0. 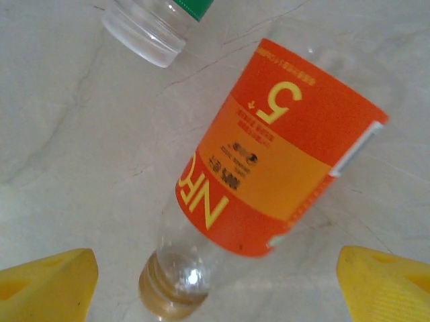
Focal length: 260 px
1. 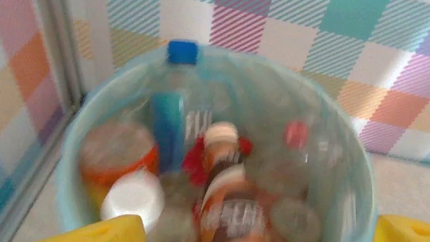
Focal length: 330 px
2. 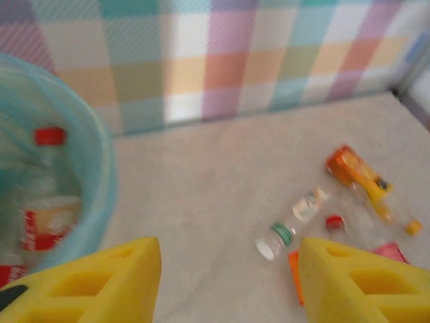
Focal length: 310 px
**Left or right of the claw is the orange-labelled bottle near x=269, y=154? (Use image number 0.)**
Right

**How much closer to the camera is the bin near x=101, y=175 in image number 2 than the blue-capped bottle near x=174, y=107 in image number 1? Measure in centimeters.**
10.9 cm

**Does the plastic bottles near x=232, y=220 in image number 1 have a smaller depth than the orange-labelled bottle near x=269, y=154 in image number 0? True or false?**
False

